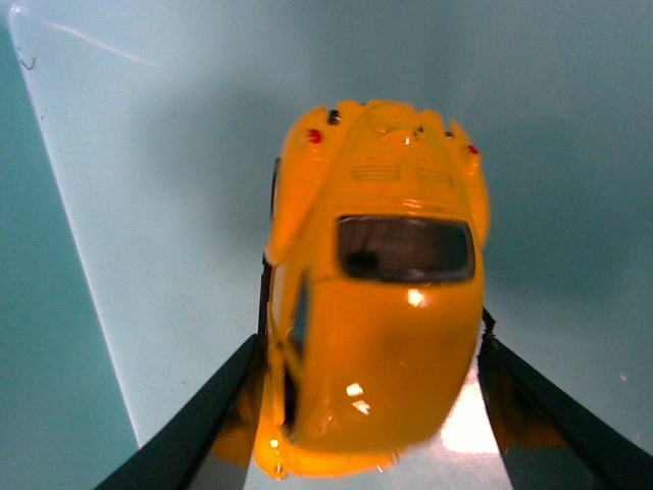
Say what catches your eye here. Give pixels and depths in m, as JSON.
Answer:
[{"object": "yellow beetle toy", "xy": [384, 277], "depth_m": 0.071}]

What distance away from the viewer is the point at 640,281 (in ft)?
0.401

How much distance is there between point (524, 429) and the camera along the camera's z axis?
3.09 inches

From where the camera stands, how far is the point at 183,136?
152mm

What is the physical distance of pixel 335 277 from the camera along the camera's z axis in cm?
7.1

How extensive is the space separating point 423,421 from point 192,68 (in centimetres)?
13.9

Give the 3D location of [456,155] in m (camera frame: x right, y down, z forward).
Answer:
(0.027, -0.020, 0.086)

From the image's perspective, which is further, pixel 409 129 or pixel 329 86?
pixel 329 86

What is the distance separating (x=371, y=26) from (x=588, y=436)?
12.5cm

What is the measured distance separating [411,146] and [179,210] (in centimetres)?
10.6

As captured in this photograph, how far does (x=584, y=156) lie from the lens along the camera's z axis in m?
0.122

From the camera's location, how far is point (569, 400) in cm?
7.6

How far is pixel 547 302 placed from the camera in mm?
129

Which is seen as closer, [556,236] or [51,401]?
[556,236]

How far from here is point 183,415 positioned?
71 mm

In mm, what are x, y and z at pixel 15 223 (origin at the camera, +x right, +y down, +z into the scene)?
(-112, -10, 145)

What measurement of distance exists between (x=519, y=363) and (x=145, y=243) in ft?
0.455

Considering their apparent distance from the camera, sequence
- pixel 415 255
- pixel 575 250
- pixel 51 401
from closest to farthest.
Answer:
pixel 415 255, pixel 575 250, pixel 51 401
